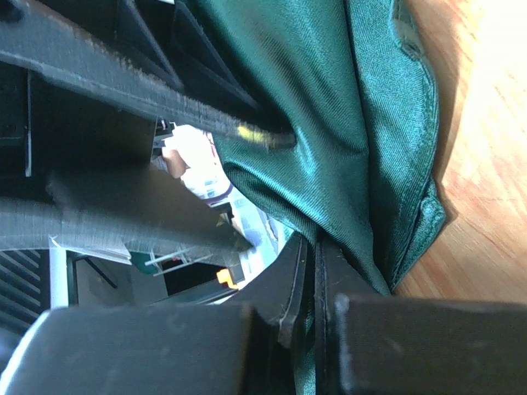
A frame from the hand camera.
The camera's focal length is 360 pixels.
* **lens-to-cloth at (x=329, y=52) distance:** 4 inches
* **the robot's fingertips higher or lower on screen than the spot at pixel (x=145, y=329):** higher
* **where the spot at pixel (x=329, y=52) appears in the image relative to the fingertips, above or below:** above
